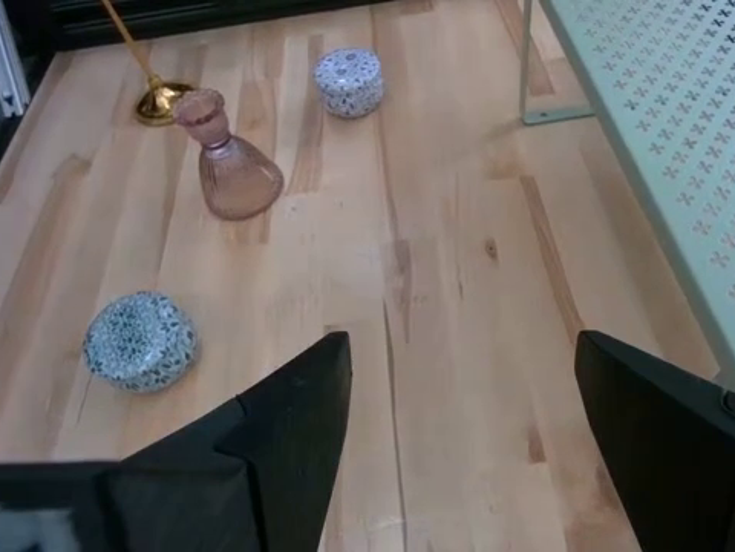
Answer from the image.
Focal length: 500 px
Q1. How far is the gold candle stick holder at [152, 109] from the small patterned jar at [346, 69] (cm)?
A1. Looks like 21.3 cm.

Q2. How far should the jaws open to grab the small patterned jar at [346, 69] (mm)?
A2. 57 mm, roughly.

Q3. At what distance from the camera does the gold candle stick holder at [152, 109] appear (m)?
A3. About 0.497 m from the camera.

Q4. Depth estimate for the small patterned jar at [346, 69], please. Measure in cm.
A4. It's 44.4 cm away.

